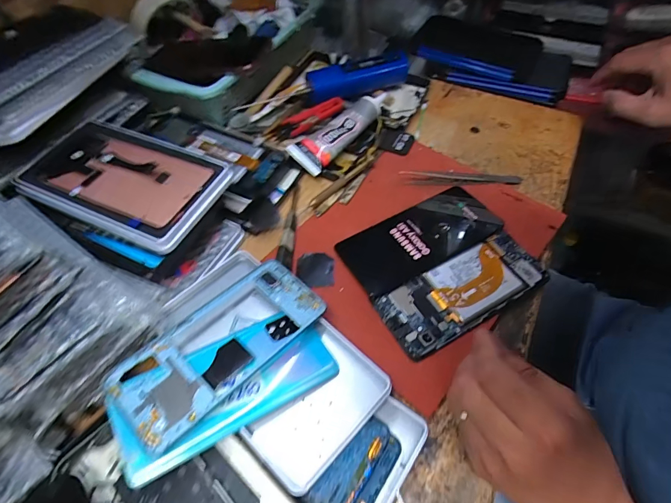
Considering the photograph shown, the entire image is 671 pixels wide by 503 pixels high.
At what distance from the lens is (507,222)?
388 mm

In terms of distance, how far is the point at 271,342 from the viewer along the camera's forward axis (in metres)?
0.313

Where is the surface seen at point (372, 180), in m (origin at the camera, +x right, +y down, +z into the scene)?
(0.041, -0.079, 0.438)

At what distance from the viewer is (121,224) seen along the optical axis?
0.326 meters

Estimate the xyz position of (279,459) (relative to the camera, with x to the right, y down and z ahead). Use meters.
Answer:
(-0.039, 0.144, 0.274)

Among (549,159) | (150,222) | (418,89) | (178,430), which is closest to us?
(178,430)

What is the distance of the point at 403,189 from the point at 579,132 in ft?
0.736

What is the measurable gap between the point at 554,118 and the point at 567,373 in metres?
0.337

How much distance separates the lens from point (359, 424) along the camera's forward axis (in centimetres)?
28.4

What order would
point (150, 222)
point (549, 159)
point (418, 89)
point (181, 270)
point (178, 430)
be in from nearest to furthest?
point (178, 430) → point (150, 222) → point (181, 270) → point (549, 159) → point (418, 89)

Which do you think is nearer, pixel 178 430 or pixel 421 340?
pixel 178 430

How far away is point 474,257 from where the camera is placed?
0.367 m

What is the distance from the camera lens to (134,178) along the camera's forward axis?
355mm

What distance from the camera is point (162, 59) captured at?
1.707 ft

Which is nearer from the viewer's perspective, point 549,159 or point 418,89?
point 549,159

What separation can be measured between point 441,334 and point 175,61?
479 mm

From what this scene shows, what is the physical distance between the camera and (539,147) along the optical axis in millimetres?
457

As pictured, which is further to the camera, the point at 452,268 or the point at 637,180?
the point at 637,180

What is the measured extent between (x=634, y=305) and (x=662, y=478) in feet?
0.862

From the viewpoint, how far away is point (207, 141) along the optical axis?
1.439ft

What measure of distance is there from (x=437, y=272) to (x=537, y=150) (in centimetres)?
21.6

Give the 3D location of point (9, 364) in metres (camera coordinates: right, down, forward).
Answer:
(-0.195, 0.068, 0.235)

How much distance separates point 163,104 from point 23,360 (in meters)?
0.337
